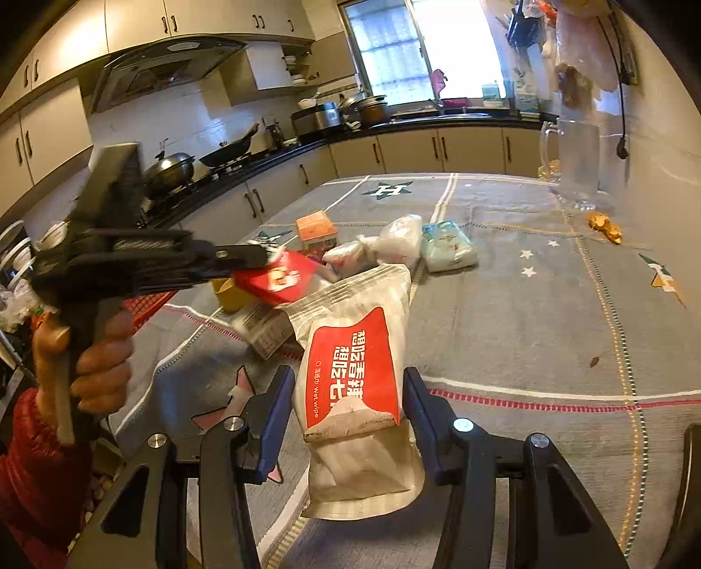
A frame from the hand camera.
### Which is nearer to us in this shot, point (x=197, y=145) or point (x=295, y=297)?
point (x=295, y=297)

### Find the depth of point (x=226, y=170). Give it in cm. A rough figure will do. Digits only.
114

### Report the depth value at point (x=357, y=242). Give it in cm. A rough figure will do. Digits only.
27

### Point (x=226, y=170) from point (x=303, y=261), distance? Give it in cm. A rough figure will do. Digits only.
126

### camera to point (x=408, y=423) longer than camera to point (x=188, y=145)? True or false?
False

